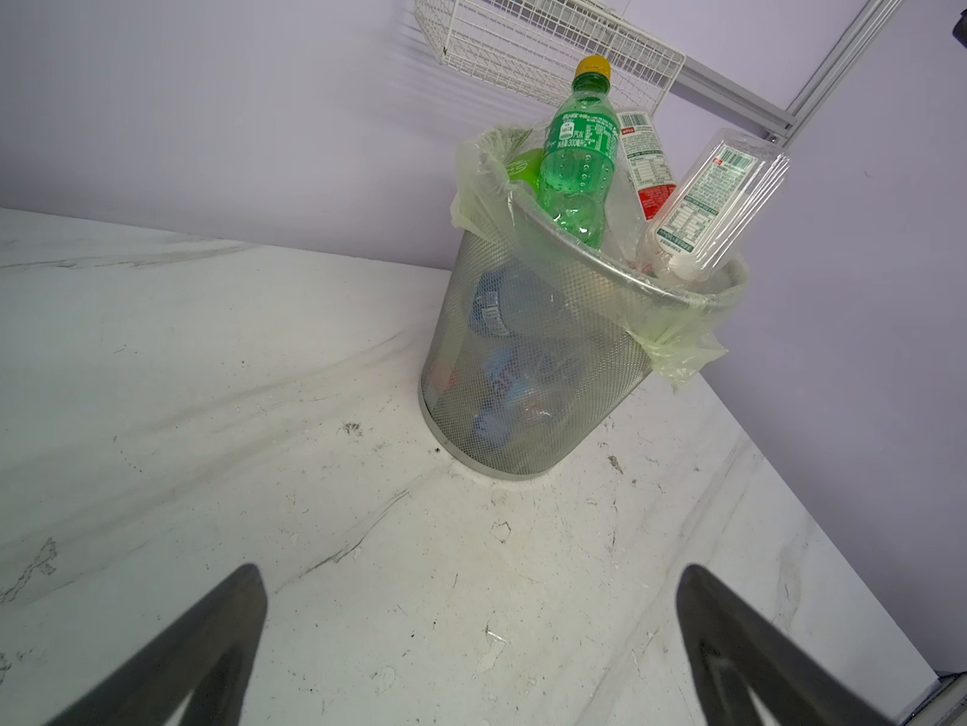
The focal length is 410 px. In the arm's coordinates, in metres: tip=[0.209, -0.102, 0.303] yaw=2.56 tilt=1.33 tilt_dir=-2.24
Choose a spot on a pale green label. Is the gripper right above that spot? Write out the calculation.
Pale green label: pixel (579, 129)
Where the gripper would land: below the picture
Gap right in the picture ~ 0.079 m
Gap up in the picture ~ 0.320 m
Picture right, in the arm's axes = (cos(yaw), sin(yaw)) = (cos(2.56), sin(2.56)) = (-0.836, 0.549)
Picture up, in the arm's axes = (-sin(yaw), cos(yaw)) = (-0.549, -0.836)
Move = gap right * picture right + gap up * picture up = 0.079 * (-0.836, 0.549) + 0.320 * (-0.549, -0.836) = (-0.242, -0.224) m
New position = tip + move = (0.209, -0.102) + (-0.242, -0.224) = (-0.033, -0.326) m
Distance to move = sqrt((-0.242)**2 + (-0.224)**2) = 0.330 m
Lined up (within 0.02 m)? 0.330 >= 0.02, so no
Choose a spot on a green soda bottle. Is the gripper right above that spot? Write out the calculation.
Green soda bottle: pixel (576, 175)
Where the gripper would land: below the picture
Gap right in the picture ~ 0.088 m
Gap up in the picture ~ 0.306 m
Picture right, in the arm's axes = (cos(yaw), sin(yaw)) = (cos(2.56), sin(2.56)) = (-0.836, 0.549)
Picture up, in the arm's axes = (-sin(yaw), cos(yaw)) = (-0.549, -0.836)
Move = gap right * picture right + gap up * picture up = 0.088 * (-0.836, 0.549) + 0.306 * (-0.549, -0.836) = (-0.242, -0.208) m
New position = tip + move = (0.209, -0.102) + (-0.242, -0.208) = (-0.033, -0.310) m
Distance to move = sqrt((-0.242)**2 + (-0.208)**2) = 0.319 m
Lined up (within 0.02 m)? 0.319 >= 0.02, so no
